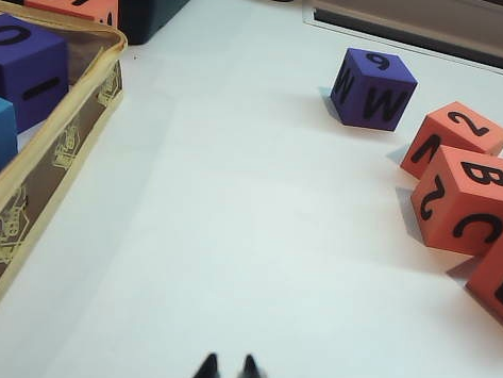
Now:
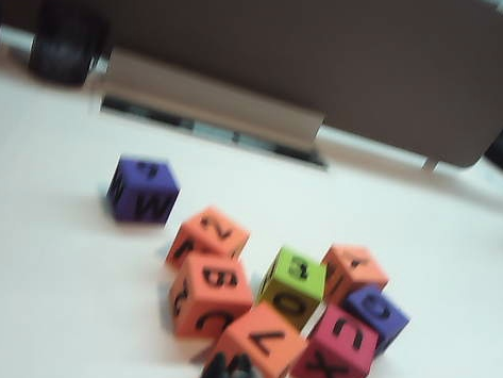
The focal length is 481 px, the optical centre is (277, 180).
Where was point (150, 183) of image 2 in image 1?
[384, 73]
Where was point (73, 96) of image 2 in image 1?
[286, 9]
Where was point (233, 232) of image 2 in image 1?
[491, 128]
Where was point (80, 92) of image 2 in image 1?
[291, 6]
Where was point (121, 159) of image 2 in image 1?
[349, 51]
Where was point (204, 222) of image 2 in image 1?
[453, 114]
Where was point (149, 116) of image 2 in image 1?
[362, 31]
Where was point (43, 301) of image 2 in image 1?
[278, 188]
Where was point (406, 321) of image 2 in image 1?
out of view
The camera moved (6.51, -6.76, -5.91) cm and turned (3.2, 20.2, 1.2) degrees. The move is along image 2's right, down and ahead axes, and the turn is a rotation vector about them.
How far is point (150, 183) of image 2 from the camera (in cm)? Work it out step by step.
Match in image 1: (384, 73)
Lens distortion: small
With the camera's turn undone = (384, 73) rotated by (-3.2, -20.2, -1.2) degrees = (210, 102)
Shift in y = 102 - 183 = -81 px
Pixels from centre = 102 - 180 = -78 px
Depth = (focal length × move down - pixels from centre × move ahead) / shift = (481 × (-6.76) - (-78) × (-5.91)) / (-81) = (-3251.56 - 460.98) / (-81) = -3712.54 / (-81) = 45.8 cm
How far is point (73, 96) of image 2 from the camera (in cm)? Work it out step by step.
Match in image 1: (286, 9)
Lens distortion: small
With the camera's turn undone = (286, 9) rotated by (-3.2, -20.2, -1.2) degrees = (108, 32)
Shift in y = 32 - 96 = -64 px
Pixels from centre = 32 - 180 = -148 px
Depth = (focal length × move down - pixels from centre × move ahead) / shift = (481 × (-6.76) - (-148) × (-5.91)) / (-64) = (-3251.56 - 874.68) / (-64) = -4126.24 / (-64) = 64.5 cm
